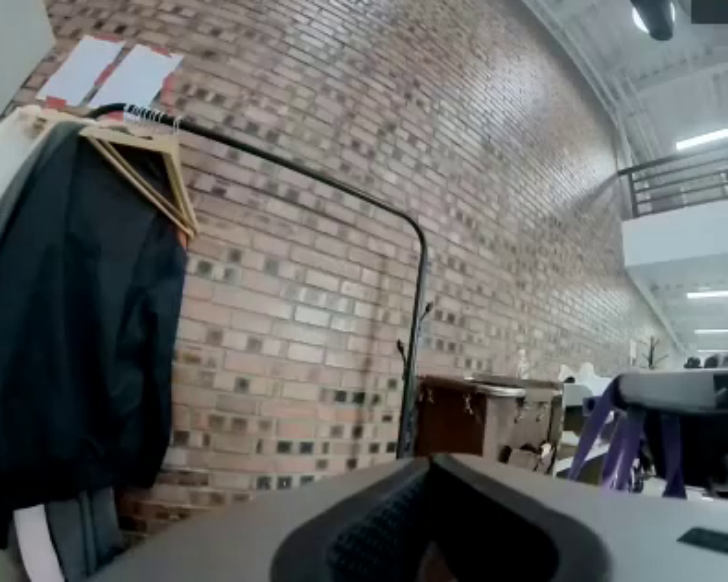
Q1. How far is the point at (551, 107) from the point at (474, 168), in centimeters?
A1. Around 169.6 centimeters, point to point.

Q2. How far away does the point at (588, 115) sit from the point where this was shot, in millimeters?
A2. 2620 millimeters or so.

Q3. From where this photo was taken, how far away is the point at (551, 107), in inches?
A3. The depth is 79.7 inches.

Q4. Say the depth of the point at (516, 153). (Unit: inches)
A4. The camera is 63.1 inches from the point at (516, 153).

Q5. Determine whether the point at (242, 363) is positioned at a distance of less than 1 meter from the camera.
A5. Yes.

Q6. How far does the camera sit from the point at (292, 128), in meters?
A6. It's roughly 0.983 meters from the lens.

